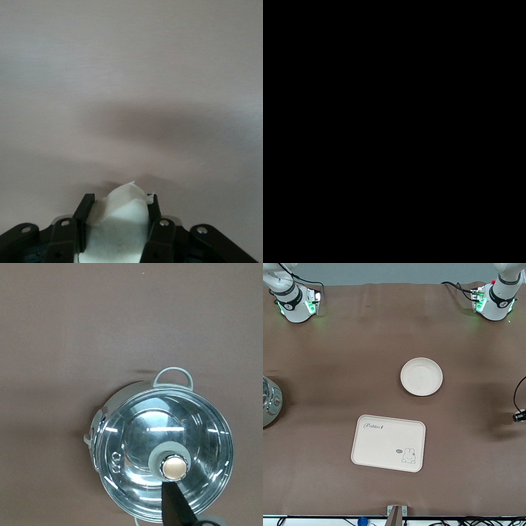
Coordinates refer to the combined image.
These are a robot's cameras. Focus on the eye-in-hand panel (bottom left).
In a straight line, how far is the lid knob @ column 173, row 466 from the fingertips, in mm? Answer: It measures 307 mm.
